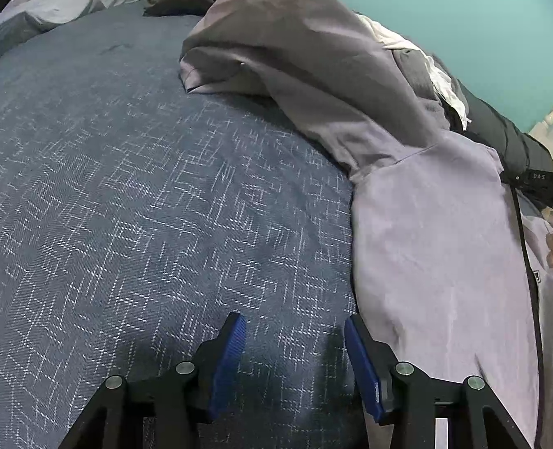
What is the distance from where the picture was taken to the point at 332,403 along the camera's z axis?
9.2 cm

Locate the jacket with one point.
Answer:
(438,259)

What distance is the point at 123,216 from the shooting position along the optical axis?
108 mm

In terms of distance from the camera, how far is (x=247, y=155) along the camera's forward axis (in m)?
0.166

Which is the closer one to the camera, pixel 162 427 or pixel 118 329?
pixel 162 427

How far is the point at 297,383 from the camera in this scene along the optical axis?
3.65 inches

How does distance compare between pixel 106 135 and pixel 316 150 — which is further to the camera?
pixel 316 150

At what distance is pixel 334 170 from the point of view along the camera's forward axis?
19.4cm

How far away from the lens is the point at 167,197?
0.124 meters

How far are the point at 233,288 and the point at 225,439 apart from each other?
0.066m

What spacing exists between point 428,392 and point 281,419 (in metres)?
0.061

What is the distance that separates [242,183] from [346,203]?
7.4cm

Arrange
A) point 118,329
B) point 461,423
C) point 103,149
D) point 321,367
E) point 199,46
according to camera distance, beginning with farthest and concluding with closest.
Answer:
point 199,46 > point 103,149 > point 321,367 > point 118,329 > point 461,423

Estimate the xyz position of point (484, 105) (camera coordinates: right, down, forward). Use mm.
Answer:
(767, -487, 645)

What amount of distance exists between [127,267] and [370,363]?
0.103 metres

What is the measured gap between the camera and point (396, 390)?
0.060m

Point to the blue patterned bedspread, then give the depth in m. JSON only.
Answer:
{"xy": [128, 218], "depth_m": 0.109}

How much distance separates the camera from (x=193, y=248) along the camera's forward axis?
0.372 ft

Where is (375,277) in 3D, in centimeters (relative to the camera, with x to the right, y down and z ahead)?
(5.6, 2.9, 13.4)
